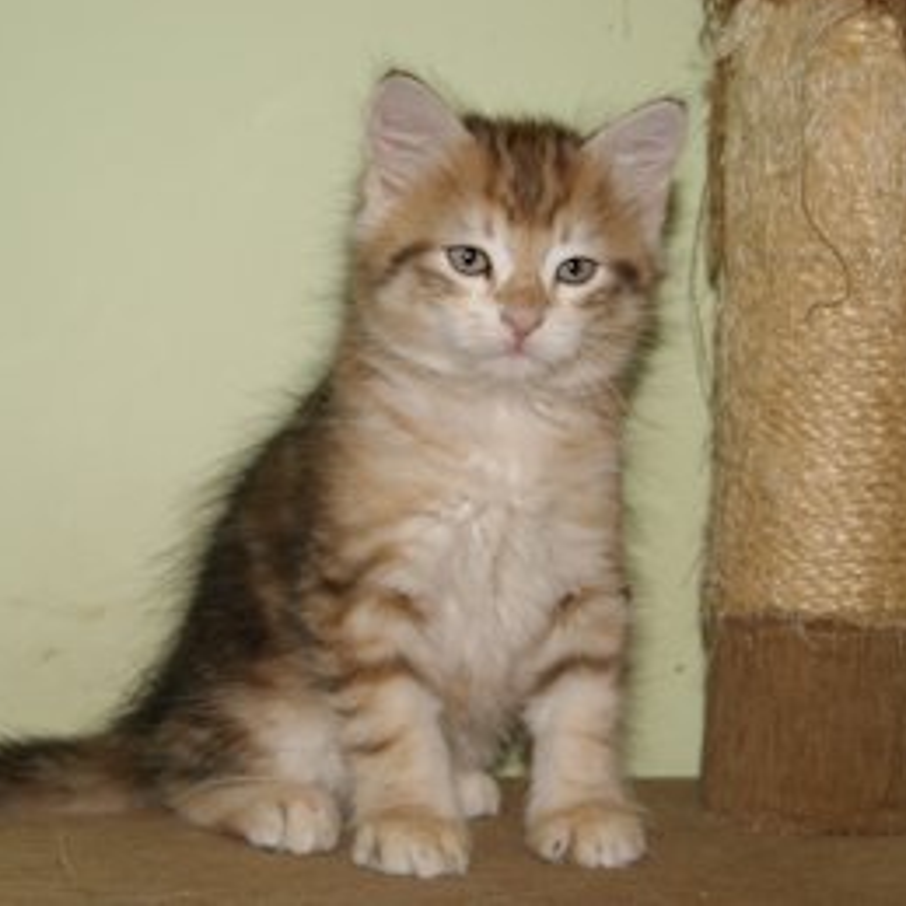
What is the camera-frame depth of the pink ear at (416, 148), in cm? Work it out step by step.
Edge pixels: (462, 121), (356, 229)
Actual size across the line of sight ≈ 5.1 cm
Size in the image = sqrt((462 - 356)^2 + (229 - 121)^2) = 151 px
Focal length ≈ 2020 px
Depth = focal length * actual size / size in the image = 2020 * 5.1 / 151 = 68.2 cm
